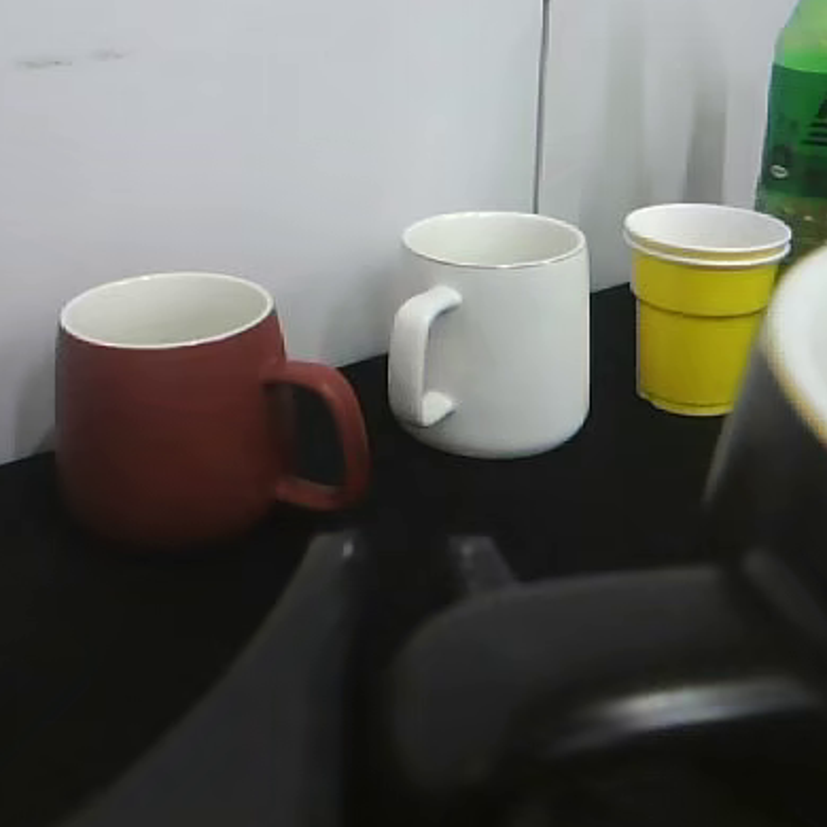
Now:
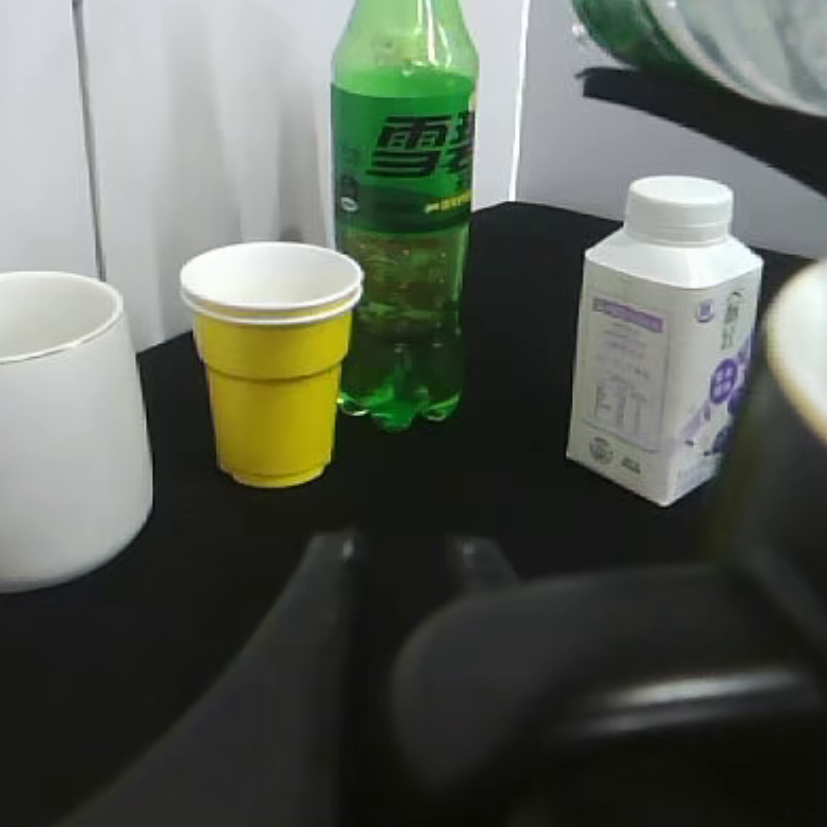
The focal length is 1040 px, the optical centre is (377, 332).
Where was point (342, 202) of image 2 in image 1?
[772, 169]
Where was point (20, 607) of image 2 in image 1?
[488, 467]
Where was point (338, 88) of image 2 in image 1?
[780, 66]
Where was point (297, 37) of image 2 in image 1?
[721, 30]
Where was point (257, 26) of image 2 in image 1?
[687, 20]
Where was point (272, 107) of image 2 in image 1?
[690, 94]
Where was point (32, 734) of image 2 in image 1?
[513, 549]
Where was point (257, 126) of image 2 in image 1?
[676, 110]
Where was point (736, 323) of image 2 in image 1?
out of view
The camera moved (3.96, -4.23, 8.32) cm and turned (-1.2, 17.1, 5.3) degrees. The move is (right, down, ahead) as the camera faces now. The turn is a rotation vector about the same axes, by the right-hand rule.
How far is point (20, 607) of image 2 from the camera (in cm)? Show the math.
Match in image 1: (488, 467)
Lens distortion: small
With the camera's turn undone = (488, 467) rotated by (1.2, -17.1, -5.3) degrees = (186, 450)
Shift in x = 186 − 20 = 166 px
Pixels from centre = 186 − 377 = -191 px
Depth = (focal length × move right − pixels from centre × move ahead) ÷ shift = (1040 × 3.96 − (-191) × 8.32) ÷ 166 = (4118.4 − (-1589.12)) ÷ 166 = 5707.52 ÷ 166 = 34.4 cm
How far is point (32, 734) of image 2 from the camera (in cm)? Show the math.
Match in image 1: (513, 549)
Lens distortion: small
With the camera's turn undone = (513, 549) rotated by (1.2, -17.1, -5.3) degrees = (219, 528)
Shift in y = 528 − 734 = -206 px
Pixels from centre = 528 − 332 = 196 px
Depth = (focal length × move down − pixels from centre × move ahead) ÷ shift = (1040 × (-4.23) − 196 × 8.32) ÷ (-206) = (-4399.2 − 1630.72) ÷ (-206) = -6029.92 ÷ (-206) = 29.3 cm
